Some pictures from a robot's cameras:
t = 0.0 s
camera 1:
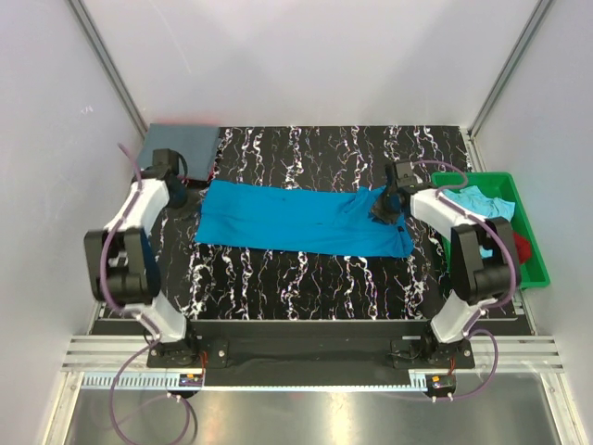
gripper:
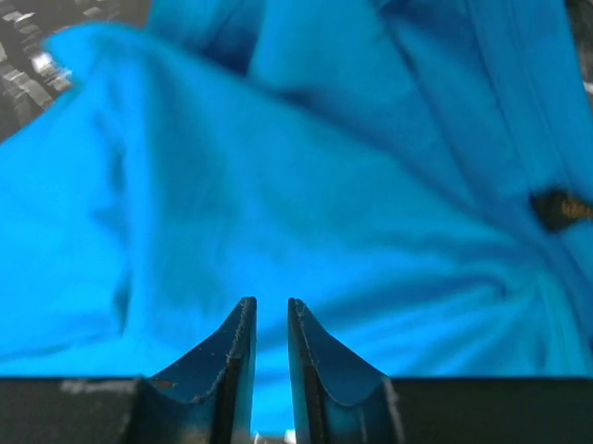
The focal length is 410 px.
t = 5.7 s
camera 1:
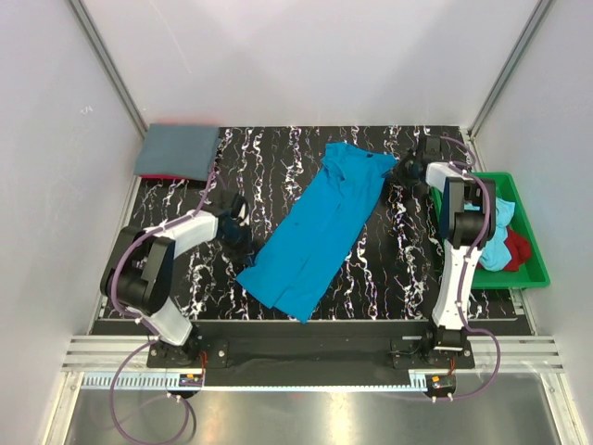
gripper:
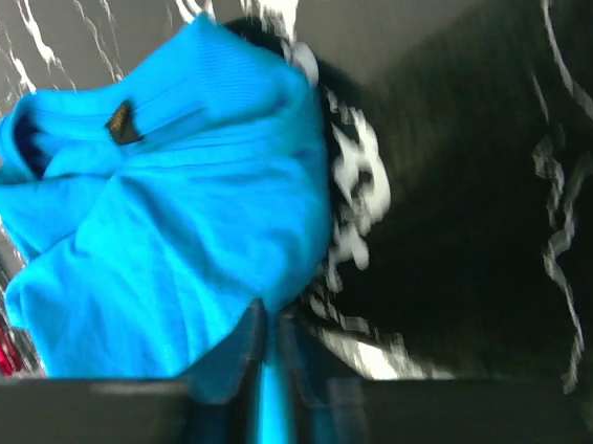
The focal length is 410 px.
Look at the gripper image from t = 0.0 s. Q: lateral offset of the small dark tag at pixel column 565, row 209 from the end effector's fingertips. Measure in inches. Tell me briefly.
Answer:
Approximately 3.9 inches to the right.
